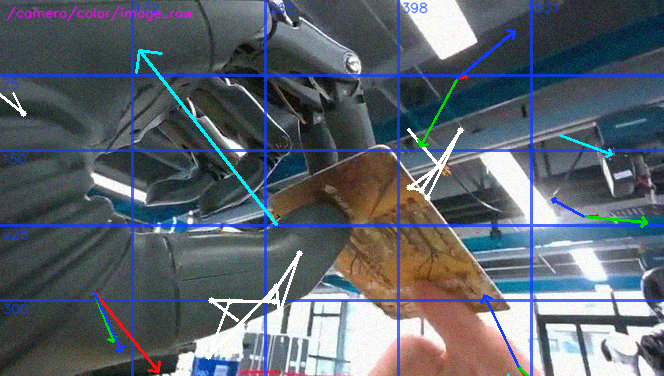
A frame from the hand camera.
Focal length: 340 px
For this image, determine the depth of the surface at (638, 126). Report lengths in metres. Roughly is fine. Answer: 1.5
